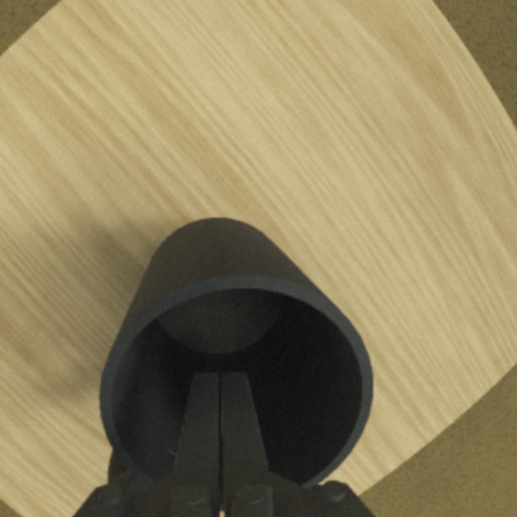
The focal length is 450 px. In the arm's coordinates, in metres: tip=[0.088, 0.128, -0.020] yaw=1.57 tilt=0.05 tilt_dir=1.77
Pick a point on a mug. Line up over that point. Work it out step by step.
Mug: at (233, 335)
Where the gripper would land: (210, 306)
Offset right in the picture ≈ 0.011 m
Offset up in the picture ≈ -0.015 m
Picture right, in the arm's axes = (cos(yaw), sin(yaw)) = (cos(1.57), sin(1.57)) = (0.001, 1.000)
Picture up, in the arm's axes = (-sin(yaw), cos(yaw)) = (-1.000, 0.001)
Move = offset right × picture right + offset up × picture up = 0.011 × (0.001, 1.000) + (-0.015) × (-1.000, 0.001) = (0.015, 0.011) m
Goal = tip + move = (0.088, 0.128) + (0.015, 0.011) = (0.103, 0.139) m
Length of the move = √(0.015² + 0.011²) = 0.019 m
Lined up before the move (within 0.02 m)? 0.019 < 0.02, so yes
